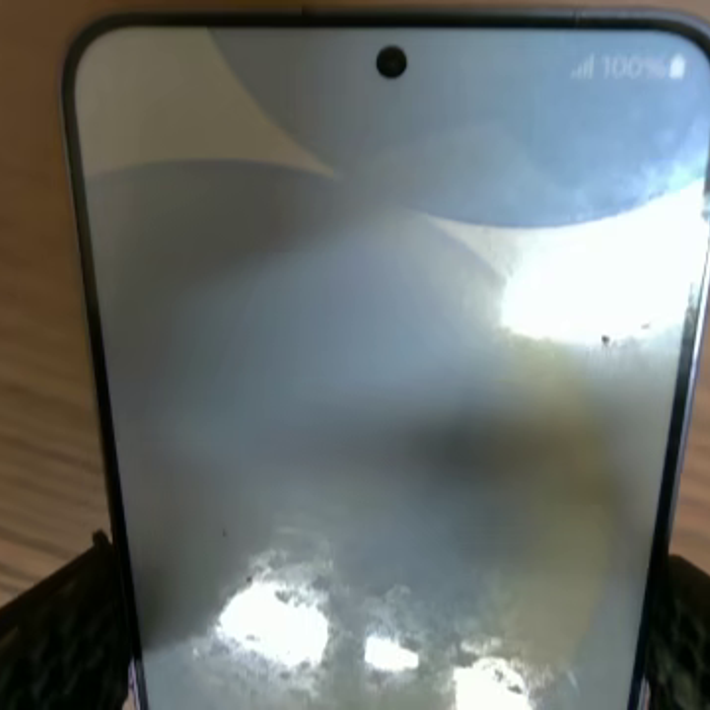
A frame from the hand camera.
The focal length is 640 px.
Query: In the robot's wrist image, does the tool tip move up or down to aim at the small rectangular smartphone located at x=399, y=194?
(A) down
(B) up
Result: B
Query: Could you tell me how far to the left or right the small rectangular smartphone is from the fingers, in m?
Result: 0.001 metres right
